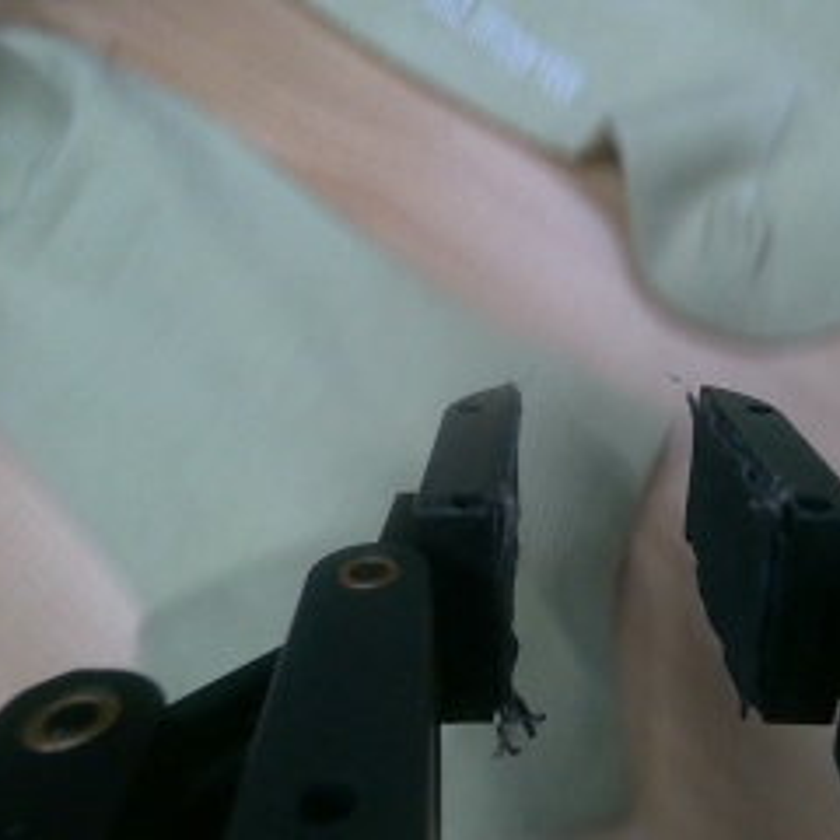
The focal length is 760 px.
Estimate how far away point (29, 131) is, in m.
0.171
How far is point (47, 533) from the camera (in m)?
0.139
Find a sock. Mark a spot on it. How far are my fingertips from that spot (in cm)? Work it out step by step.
Where the fingertips would meet: at (590, 463), depth ~ 11.2 cm
Sock: at (215, 369), depth ~ 14.6 cm
Ahead = object depth - fingertip depth = 14.6 - 11.2 = 3.4 cm
Right of the fingertips ~ -7.0 cm
Down from the fingertips ~ -1.6 cm
Distance = sqrt(ahead**2 + right**2 + down**2) = sqrt(3.4**2 + (-7.0)**2 + (-1.6)**2) = 7.9 cm
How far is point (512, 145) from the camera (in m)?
0.157
